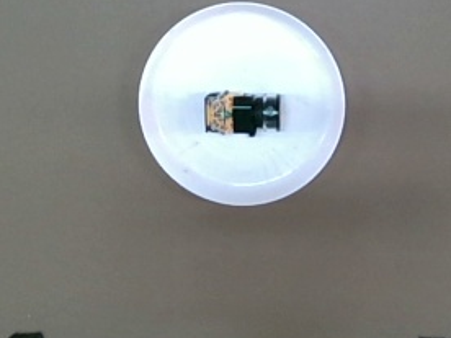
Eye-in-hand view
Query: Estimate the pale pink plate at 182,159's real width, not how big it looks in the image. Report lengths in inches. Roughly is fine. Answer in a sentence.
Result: To fit around the pale pink plate at 182,159, the fingers should spread 7 inches.
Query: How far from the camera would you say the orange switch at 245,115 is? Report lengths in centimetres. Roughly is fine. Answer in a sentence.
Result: The orange switch at 245,115 lies at roughly 56 centimetres from the camera.
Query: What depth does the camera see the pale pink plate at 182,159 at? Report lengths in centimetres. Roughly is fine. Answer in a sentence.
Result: The pale pink plate at 182,159 appears at a camera distance of 59 centimetres.
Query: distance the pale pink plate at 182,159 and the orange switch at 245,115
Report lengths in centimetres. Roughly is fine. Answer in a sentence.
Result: The pale pink plate at 182,159 and the orange switch at 245,115 are 8 centimetres apart.
